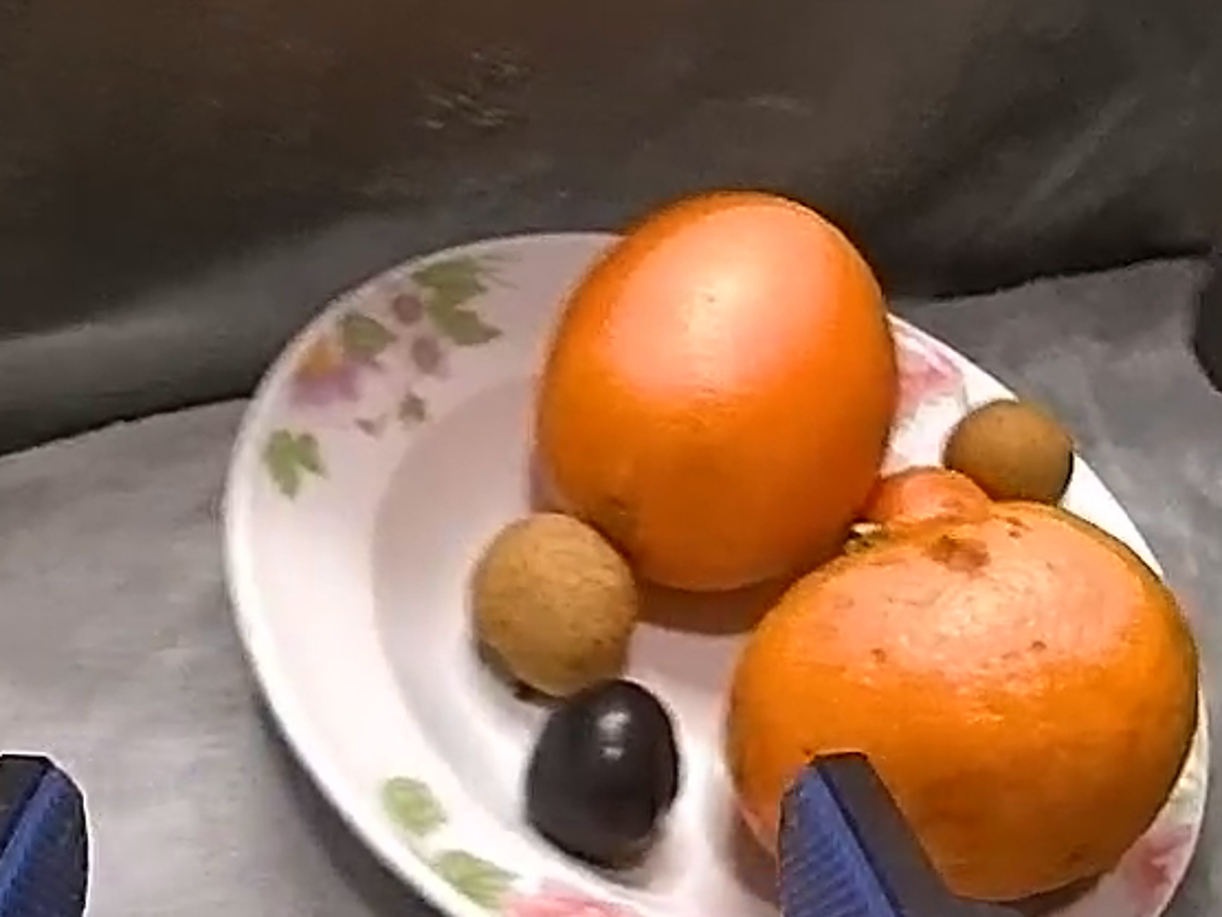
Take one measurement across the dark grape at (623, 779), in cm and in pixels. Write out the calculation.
True size ≈ 2.3 cm
Edges: (536, 738), (673, 803)
Size in pixels = √((673 - 536)² + (803 - 738)²) = 152 px
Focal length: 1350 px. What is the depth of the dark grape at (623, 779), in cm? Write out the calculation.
Distance from the camera = focal length × true size / size in pixels = 1350 × 2.3 / 152 = 20.4 cm
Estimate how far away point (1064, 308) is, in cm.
36.3
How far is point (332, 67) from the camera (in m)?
0.238
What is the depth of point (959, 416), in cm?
27.3
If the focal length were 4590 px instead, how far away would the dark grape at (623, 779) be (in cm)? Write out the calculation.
Distance from the camera = focal length × true size / size in pixels = 4590 × 2.3 / 152 = 69.5 cm
